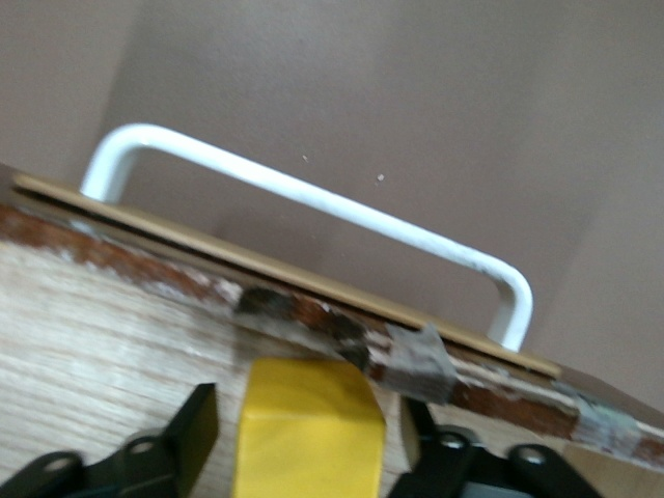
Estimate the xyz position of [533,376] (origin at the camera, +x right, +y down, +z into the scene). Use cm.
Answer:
(6.4, 4.0, 12.8)

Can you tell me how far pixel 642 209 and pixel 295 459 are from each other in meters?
0.324

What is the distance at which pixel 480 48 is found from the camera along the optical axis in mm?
273

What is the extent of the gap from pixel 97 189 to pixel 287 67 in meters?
0.179

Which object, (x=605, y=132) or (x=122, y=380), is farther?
(x=605, y=132)

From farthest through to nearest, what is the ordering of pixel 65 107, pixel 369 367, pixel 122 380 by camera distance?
pixel 65 107 > pixel 122 380 > pixel 369 367

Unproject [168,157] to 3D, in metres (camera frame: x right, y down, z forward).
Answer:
(-0.110, -0.062, 0.265)

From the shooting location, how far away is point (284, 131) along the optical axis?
27.0cm

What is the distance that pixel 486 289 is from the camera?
30.2cm

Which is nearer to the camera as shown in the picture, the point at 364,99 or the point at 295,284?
the point at 295,284

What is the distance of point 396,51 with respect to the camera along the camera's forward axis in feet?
0.881

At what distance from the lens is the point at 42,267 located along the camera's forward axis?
0.501ft

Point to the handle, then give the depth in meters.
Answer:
(311, 202), 0.134 meters

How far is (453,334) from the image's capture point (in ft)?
0.427

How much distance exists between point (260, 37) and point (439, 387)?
24.5 centimetres

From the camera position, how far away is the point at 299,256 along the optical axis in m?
0.285

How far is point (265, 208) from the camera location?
0.909 feet

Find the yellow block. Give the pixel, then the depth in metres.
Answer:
[305, 425], 0.117 metres

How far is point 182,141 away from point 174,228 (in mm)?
28
